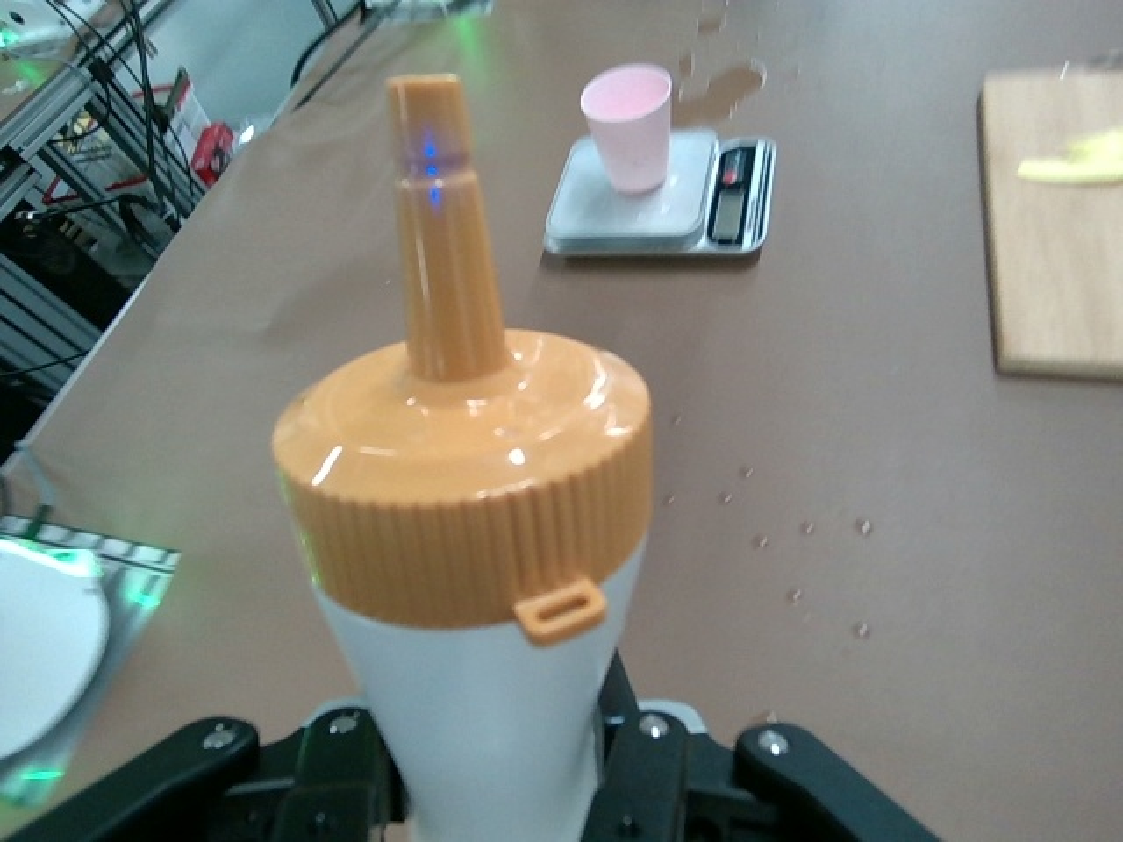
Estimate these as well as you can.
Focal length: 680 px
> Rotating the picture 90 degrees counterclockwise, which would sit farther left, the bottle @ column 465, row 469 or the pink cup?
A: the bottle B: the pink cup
B
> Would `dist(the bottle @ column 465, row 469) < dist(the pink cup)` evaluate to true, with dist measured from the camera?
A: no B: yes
B
